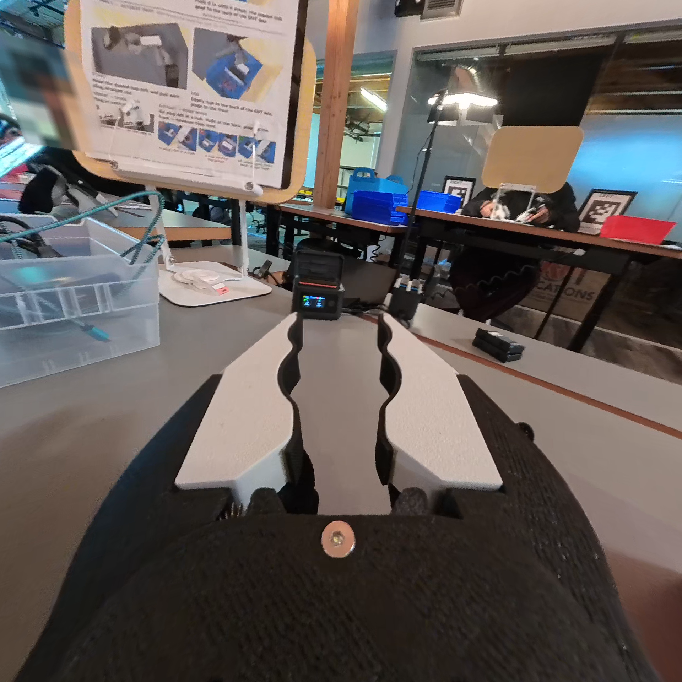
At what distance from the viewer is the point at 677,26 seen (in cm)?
223.9

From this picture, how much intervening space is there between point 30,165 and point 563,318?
4128mm

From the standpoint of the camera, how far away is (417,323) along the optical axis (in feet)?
1.597

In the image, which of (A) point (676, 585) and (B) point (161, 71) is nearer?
(A) point (676, 585)

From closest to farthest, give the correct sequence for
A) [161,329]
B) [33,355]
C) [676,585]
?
[676,585]
[33,355]
[161,329]

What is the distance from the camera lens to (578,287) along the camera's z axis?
3.141 meters

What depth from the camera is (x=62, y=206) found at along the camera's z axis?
2.240ft

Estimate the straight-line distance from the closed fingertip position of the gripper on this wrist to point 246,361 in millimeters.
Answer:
66

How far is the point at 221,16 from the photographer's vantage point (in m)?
0.393

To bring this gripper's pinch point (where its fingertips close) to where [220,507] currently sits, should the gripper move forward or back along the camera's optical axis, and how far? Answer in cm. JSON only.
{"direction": "back", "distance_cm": 9.5}

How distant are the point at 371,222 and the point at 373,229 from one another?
0.139 feet

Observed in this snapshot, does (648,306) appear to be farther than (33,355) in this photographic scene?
Yes

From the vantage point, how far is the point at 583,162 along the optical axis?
2783mm

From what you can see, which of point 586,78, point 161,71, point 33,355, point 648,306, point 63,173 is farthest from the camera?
point 648,306

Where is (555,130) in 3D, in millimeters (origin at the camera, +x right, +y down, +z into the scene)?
(865, -850, 1153)

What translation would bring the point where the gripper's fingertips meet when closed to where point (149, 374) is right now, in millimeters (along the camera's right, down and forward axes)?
(-180, 45, 115)

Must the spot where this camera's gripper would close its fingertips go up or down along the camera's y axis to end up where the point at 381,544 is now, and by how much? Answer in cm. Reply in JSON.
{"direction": "down", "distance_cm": 4.8}

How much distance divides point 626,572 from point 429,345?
281 mm

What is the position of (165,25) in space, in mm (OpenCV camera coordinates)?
(-240, -432, 392)

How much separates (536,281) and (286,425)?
7.073 feet

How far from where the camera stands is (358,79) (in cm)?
383.9

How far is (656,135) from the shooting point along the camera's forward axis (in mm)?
2487

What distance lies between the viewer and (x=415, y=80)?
10.923ft

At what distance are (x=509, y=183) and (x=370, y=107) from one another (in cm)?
348.6

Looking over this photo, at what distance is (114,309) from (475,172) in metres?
3.935

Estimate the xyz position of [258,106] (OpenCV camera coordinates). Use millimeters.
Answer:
(-120, -342, 417)
